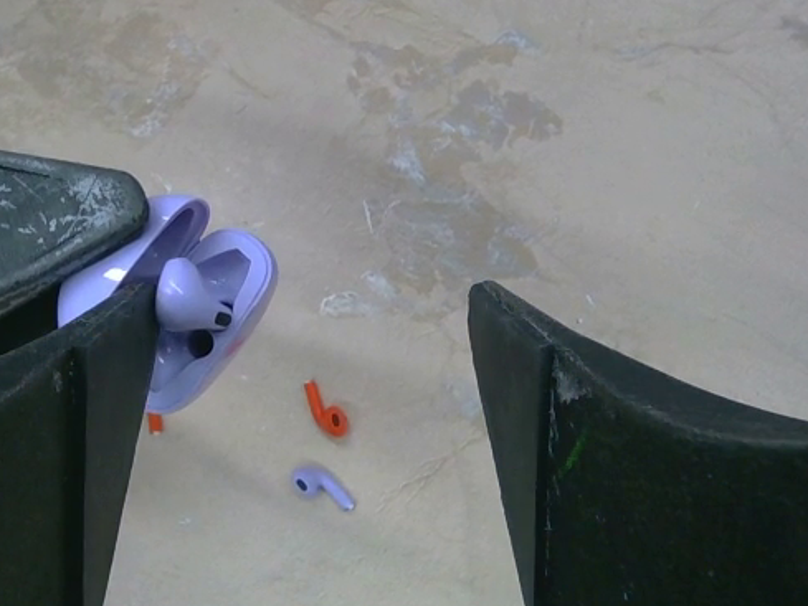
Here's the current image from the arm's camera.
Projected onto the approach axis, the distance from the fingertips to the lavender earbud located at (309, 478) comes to 0.021m.
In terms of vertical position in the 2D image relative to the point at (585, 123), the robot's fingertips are further down.
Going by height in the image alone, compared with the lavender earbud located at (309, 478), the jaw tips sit higher.
